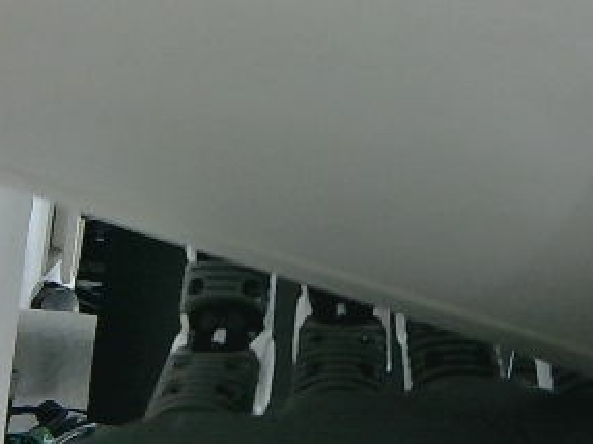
Question: Please report the distance between the lens and the white cup near (x=361, y=71).
Answer: Around 10.1 centimeters.

Question: Depth-wise, which is further back, pixel (x=471, y=191) or pixel (x=52, y=391)?
Answer: Pixel (x=52, y=391).

Question: Give me the depth of pixel (x=496, y=374).
Answer: Around 12.0 centimeters.

Question: What is the depth value of pixel (x=158, y=189)?
Answer: Around 11.9 centimeters.

Question: distance from camera to pixel (x=355, y=171)?
Answer: Around 10.6 centimeters.

Question: Please compare pixel (x=579, y=359) and pixel (x=473, y=434) and say which is nearer to the camera.
Answer: Pixel (x=473, y=434).

Question: If I drew a straight line from the white cup near (x=361, y=71) to pixel (x=52, y=391), how long would it be?
Answer: Around 77.4 centimeters.

